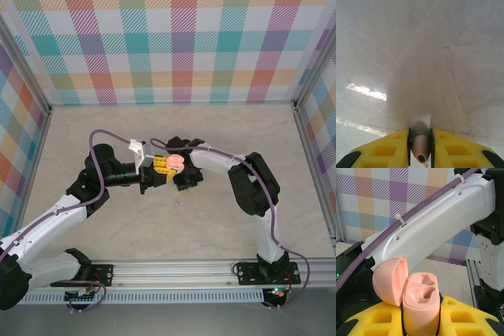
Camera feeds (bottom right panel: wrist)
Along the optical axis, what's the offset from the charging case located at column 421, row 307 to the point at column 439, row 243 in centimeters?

11.6 cm

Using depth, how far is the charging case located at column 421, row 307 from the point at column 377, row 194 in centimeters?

73.0 cm

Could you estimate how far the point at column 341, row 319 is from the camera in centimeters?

15.0 cm

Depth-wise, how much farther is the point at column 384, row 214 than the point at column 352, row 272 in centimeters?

59.1 cm

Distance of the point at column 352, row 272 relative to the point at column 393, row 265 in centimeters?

8.6 cm

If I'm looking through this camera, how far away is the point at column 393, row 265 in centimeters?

7.4 cm

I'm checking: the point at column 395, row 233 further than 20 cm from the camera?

no

